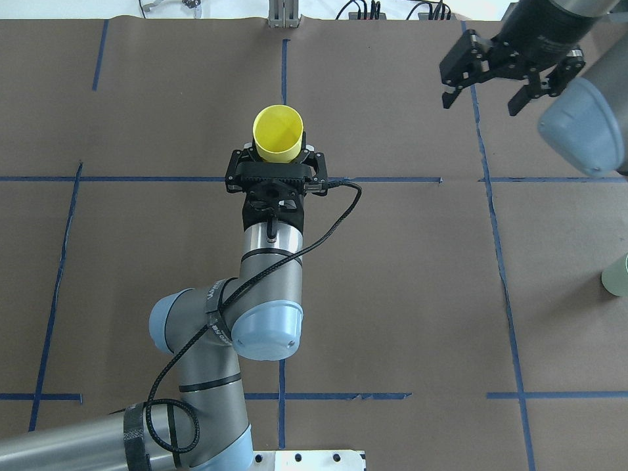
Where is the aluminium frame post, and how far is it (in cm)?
(283, 12), 99.2 cm
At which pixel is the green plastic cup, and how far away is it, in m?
(618, 278), 0.782 m
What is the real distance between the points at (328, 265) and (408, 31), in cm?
58.1
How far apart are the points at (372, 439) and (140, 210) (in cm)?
57.5
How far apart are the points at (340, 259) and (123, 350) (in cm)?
40.9
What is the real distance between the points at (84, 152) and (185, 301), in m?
0.52
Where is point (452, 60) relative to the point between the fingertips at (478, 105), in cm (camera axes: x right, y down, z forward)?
-5.9, -2.9, -7.7
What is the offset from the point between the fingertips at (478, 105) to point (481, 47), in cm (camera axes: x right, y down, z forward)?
-3.5, -3.6, -9.6
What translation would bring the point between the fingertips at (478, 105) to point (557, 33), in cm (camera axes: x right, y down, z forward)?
1.4, -2.6, -15.2
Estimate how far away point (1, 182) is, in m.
0.89
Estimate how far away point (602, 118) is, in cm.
35.3
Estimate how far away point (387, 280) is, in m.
0.83
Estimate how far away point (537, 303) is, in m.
0.82
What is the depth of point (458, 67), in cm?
51.3
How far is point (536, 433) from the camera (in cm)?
73.9
